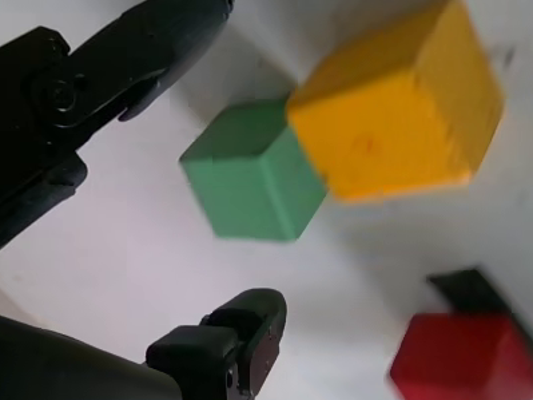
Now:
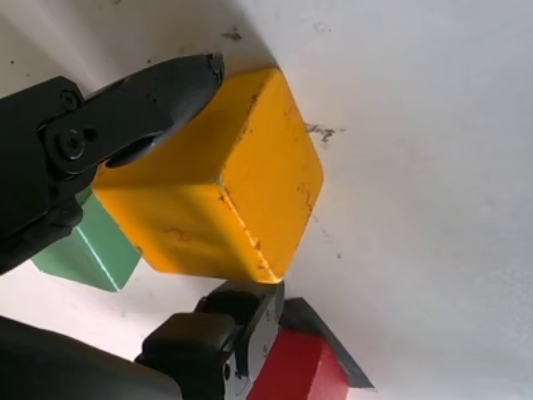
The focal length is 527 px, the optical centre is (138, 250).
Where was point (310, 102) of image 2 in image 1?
[491, 24]
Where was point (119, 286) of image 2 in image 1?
[297, 233]
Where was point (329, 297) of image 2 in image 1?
[510, 259]
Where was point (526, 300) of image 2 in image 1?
out of view
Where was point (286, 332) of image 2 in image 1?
[459, 314]
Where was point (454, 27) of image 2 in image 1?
out of view
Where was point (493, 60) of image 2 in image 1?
out of view
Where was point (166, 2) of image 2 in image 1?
out of view
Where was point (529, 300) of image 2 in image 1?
out of view
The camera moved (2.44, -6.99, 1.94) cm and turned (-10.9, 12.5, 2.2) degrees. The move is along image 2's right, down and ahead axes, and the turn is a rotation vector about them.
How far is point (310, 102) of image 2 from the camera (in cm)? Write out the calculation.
In image 1: (491, 24)
Lens distortion: small
Without the rotation = (491, 24) rotated by (10.9, -12.5, -2.2) degrees = (359, -83)
Shift in y = -83 - 102 = -185 px
Pixels from centre = -83 - 250 = -333 px
Depth = (focal length × move down - pixels from centre × move ahead) / shift = (527 × (-6.99) - (-333) × 1.94) / (-185) = (-3683.73 - (-646.02)) / (-185) = -3037.71 / (-185) = 16.4 cm
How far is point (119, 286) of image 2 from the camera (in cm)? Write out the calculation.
In image 1: (297, 233)
Lens distortion: small
Without the rotation = (297, 233) rotated by (10.9, -12.5, -2.2) degrees = (177, 129)
Shift in y = 129 - 286 = -157 px
Pixels from centre = 129 - 250 = -121 px
Depth = (focal length × move down - pixels from centre × move ahead) / shift = (527 × (-6.99) - (-121) × 1.94) / (-157) = (-3683.73 - (-234.74)) / (-157) = -3448.99 / (-157) = 22.0 cm
